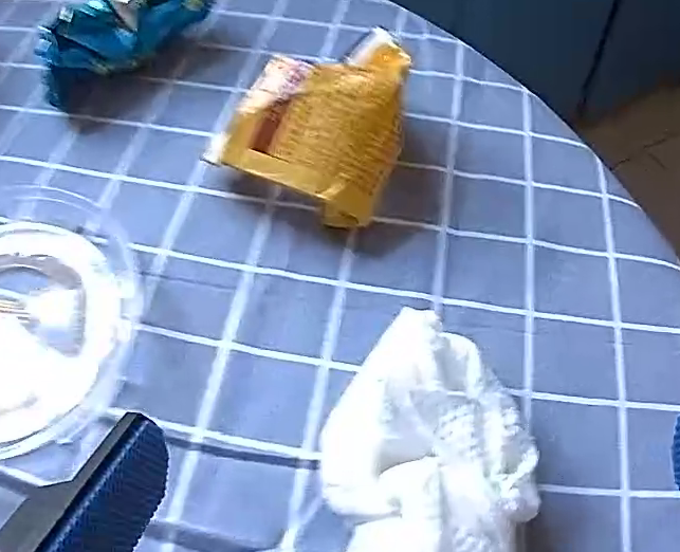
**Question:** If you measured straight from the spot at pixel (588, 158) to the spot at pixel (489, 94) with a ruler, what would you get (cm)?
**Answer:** 5 cm

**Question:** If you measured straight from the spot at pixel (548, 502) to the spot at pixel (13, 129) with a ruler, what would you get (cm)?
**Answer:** 22 cm

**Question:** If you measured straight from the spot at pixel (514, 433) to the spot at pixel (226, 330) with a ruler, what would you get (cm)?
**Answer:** 8 cm

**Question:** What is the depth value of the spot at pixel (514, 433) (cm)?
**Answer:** 14 cm

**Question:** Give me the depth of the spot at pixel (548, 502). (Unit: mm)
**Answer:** 148 mm

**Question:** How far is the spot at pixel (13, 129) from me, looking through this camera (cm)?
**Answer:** 22 cm

